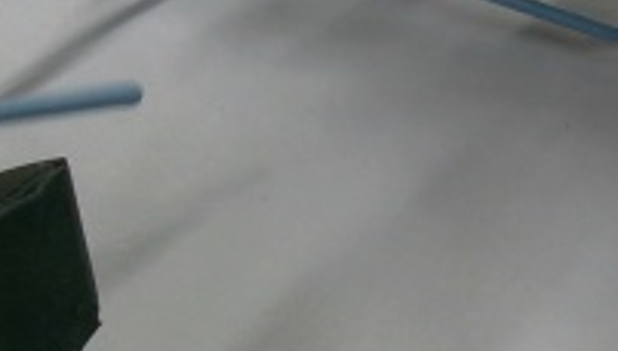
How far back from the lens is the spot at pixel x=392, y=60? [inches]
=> 7.6 inches
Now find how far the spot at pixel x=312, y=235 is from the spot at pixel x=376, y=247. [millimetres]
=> 16 millimetres
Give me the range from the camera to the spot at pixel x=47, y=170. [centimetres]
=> 8.5 centimetres
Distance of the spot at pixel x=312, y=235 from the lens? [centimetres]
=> 15.9 centimetres
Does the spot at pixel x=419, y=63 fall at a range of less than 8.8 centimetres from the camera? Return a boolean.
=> False
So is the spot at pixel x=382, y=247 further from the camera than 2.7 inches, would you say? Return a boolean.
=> True
